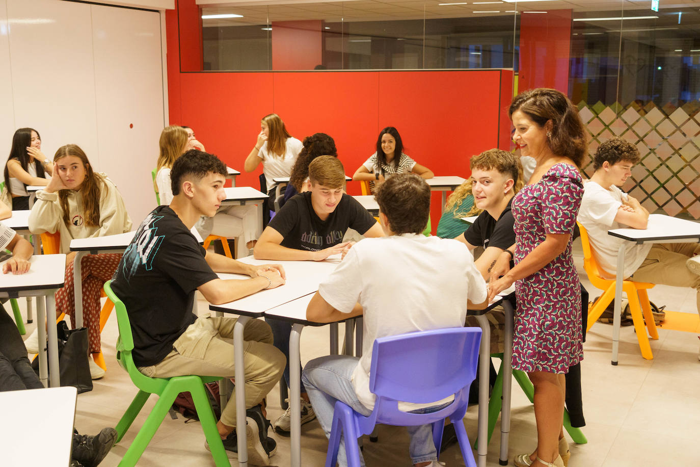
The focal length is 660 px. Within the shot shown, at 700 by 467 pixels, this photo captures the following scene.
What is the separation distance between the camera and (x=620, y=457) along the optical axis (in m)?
2.67

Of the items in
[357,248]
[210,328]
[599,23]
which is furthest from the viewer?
[599,23]

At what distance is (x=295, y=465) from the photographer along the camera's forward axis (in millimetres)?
2250

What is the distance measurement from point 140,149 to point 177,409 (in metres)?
4.97

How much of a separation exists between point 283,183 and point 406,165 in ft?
3.83

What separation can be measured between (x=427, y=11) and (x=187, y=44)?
283 cm

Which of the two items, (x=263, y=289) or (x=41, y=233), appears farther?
(x=41, y=233)

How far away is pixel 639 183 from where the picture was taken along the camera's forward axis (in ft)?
21.4

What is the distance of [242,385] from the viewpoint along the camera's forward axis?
2.31 metres

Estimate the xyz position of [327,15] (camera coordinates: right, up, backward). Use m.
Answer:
(-0.24, 2.29, -6.90)

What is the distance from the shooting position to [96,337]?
3.42 meters

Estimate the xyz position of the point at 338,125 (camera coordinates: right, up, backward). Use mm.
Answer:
(-126, 1138, -6910)

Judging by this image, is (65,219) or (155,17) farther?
(155,17)

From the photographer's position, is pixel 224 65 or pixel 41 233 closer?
pixel 41 233

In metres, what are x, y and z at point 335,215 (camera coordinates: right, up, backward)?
(-0.07, 0.09, -3.13)

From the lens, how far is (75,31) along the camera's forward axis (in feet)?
21.6

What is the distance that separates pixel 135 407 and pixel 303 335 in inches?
61.3

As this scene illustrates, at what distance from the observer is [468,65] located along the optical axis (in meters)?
6.48

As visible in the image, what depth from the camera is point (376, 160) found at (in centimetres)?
601

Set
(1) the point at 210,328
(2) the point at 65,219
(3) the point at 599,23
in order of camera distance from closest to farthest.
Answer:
(1) the point at 210,328
(2) the point at 65,219
(3) the point at 599,23

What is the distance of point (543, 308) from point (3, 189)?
4.51 metres

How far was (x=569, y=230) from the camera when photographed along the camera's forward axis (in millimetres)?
2199

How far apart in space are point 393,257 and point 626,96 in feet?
17.5
